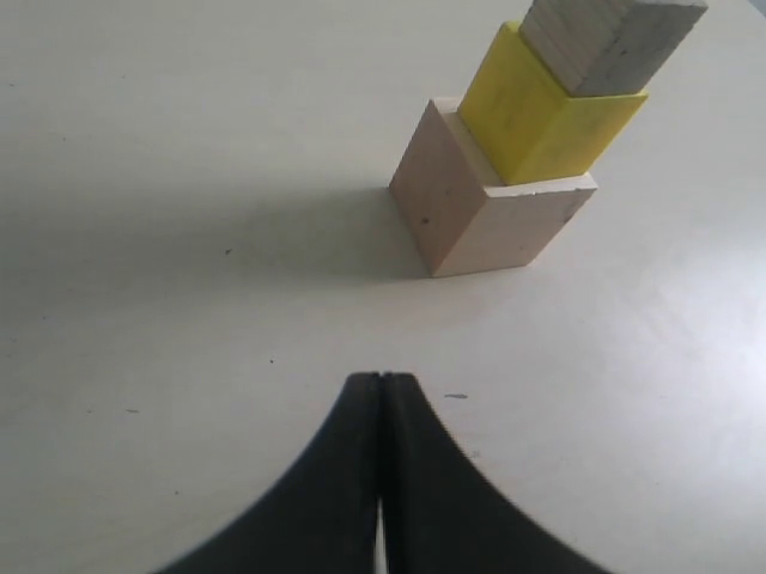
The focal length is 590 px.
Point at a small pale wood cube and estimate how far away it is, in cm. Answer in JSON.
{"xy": [472, 224], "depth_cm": 32.8}
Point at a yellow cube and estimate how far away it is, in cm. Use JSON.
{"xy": [539, 134], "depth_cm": 29.3}
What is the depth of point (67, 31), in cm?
39.2
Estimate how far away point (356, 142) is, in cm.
42.0
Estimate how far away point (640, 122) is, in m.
0.564
